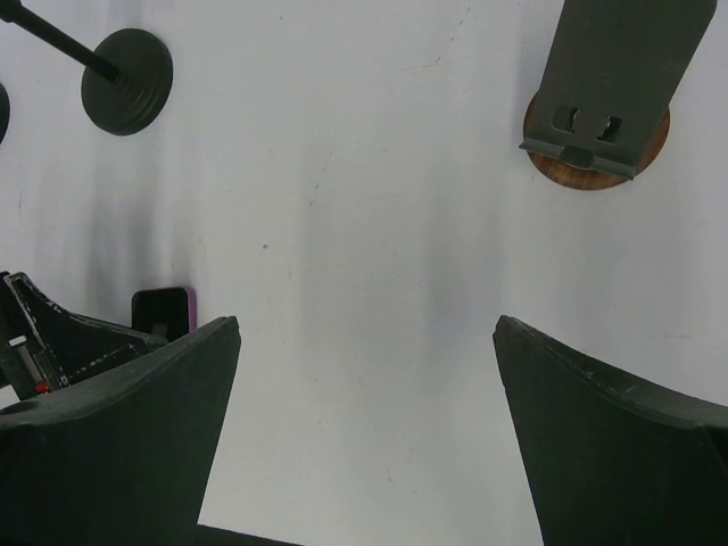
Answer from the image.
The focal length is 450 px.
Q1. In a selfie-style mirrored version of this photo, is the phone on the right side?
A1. yes

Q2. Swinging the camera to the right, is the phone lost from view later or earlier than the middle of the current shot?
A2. earlier

